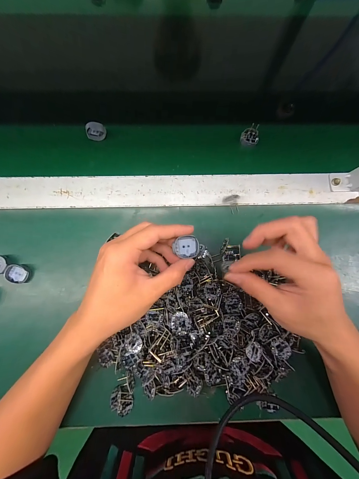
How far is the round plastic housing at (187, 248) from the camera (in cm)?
22.4
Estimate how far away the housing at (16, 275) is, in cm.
29.7
